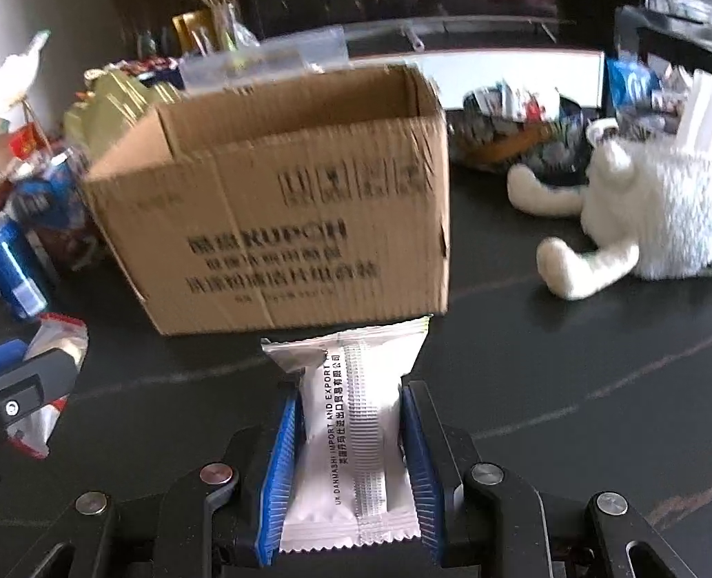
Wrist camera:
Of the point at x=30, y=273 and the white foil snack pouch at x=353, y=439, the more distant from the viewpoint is the point at x=30, y=273.
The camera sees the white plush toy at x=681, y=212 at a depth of 25.4 cm.
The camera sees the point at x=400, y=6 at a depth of 132.3 cm.
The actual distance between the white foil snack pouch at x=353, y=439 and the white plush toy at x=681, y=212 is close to 30.7 cm.
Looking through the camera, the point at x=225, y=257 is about 26.9 cm away.
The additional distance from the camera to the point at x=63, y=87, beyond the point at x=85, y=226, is 186.1 cm.
